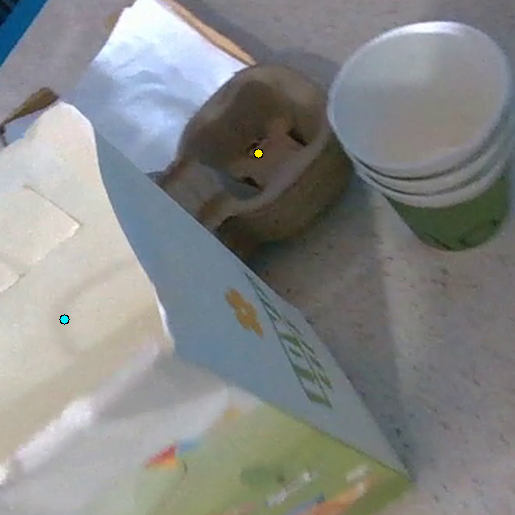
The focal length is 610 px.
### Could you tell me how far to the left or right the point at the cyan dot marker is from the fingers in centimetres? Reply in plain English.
Looks like 8.3 centimetres to the left.

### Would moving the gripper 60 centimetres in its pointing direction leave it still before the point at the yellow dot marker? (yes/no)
no

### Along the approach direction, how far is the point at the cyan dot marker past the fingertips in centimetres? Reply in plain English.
Looks like 14.1 centimetres.

